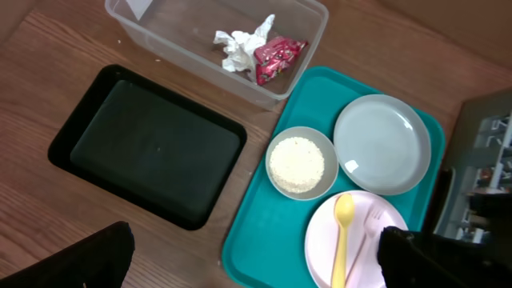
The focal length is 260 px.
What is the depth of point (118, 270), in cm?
8.6
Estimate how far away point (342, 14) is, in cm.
54.3
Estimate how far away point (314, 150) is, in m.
0.46
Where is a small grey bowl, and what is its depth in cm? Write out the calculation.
Location: (305, 132)
Opposite edges: (292, 127), (310, 199)
Span in pixels = sqrt((310 - 292)^2 + (199 - 127)^2) = 74 px
Actual span: about 12.3 cm
Depth = focal length * actual span / span in pixels = 260 * 12.3 / 74 = 43.2 cm
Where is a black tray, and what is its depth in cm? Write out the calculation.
Location: (142, 142)
Opposite edges: (75, 109), (225, 182)
Span in pixels = sqrt((225 - 75)^2 + (182 - 109)^2) = 167 px
Actual span: about 27.2 cm
Depth = focal length * actual span / span in pixels = 260 * 27.2 / 167 = 42.3 cm
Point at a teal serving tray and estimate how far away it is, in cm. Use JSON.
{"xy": [264, 260], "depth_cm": 42.9}
